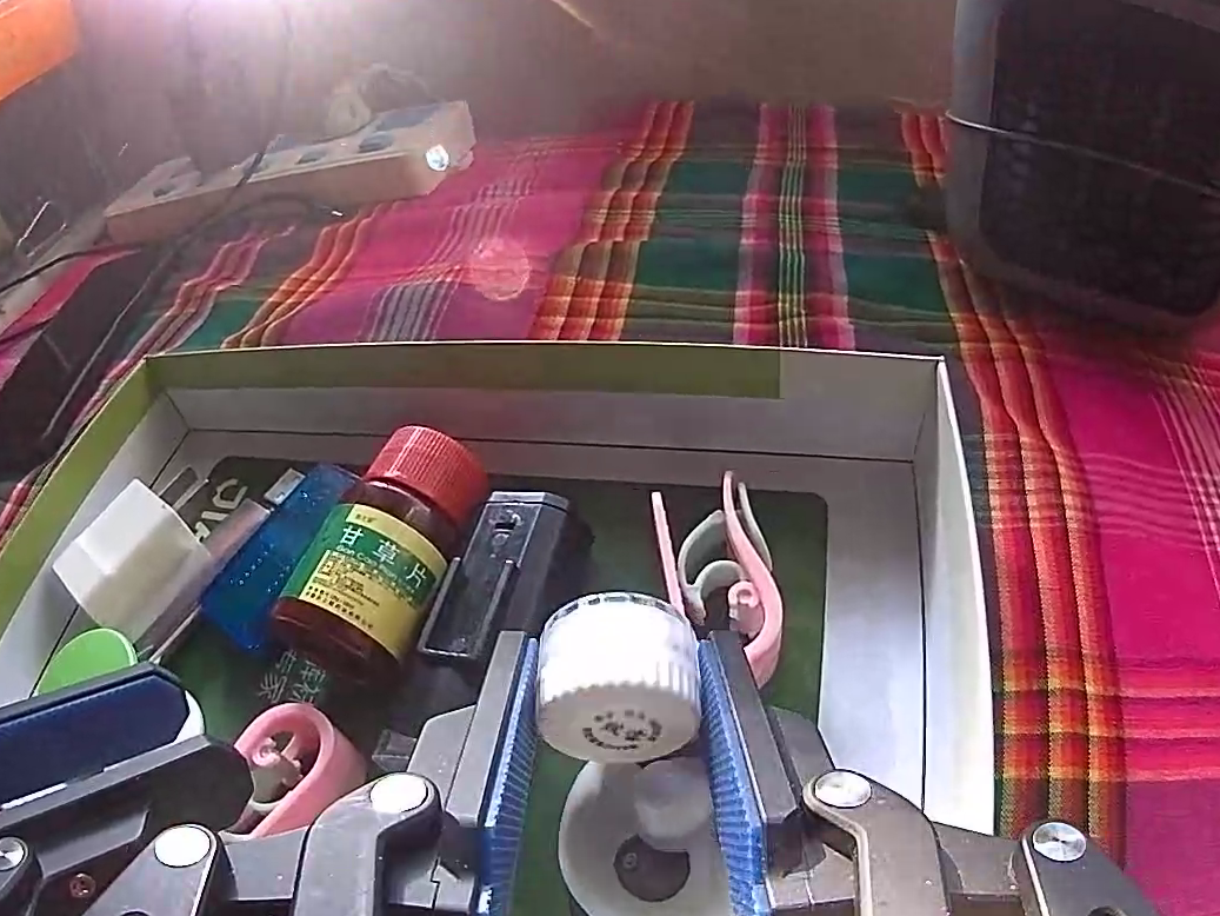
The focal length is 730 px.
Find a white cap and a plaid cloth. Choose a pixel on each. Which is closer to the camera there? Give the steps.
White cap: at (619, 690), depth ≈ 10.4 cm
Plaid cloth: at (1205, 508), depth ≈ 15.6 cm
Depths: 10.4 < 15.6
Closer to the camera: white cap
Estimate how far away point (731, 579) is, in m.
0.145
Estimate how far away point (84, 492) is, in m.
0.185
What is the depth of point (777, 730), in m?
0.092
